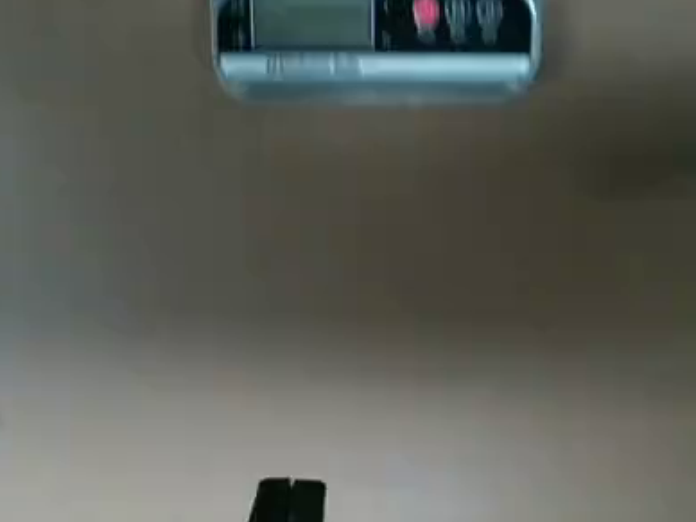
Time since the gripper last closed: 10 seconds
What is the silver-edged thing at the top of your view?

It is an electronic device with a grey screen and buttons on a black panel, only partly in view.

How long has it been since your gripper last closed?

It has been 10 seconds since my gripper last closed.

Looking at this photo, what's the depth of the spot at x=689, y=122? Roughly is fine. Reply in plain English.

Looks like 35cm.

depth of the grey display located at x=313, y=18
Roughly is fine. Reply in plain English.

I'd say 32cm.

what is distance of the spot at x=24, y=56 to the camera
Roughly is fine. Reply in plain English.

32cm, roughly.

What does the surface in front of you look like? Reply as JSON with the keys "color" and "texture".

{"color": "greyish beige", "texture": "plain and smooth-looking"}

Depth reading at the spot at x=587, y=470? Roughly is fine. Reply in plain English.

That's 37cm.

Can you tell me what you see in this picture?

I see a plain, unevenly lit surface with part of a silver and black electronic device at the top and the dark tips of my gripper at the bottom.

